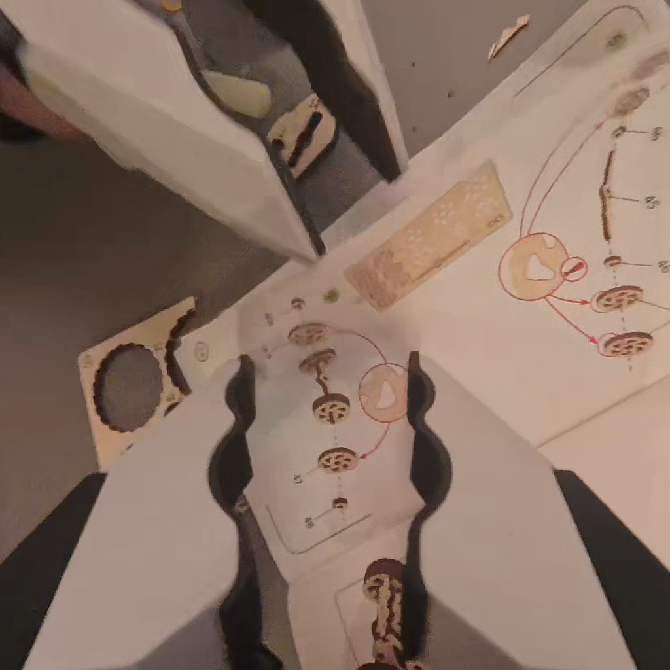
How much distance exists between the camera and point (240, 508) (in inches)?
6.60

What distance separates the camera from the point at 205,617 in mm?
62

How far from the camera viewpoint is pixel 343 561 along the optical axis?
152 mm

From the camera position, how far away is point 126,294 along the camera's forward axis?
0.201 meters

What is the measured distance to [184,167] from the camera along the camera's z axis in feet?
0.364

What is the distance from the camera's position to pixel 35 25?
0.098 meters

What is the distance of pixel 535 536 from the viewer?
0.076m

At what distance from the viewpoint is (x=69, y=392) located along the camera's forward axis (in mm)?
203
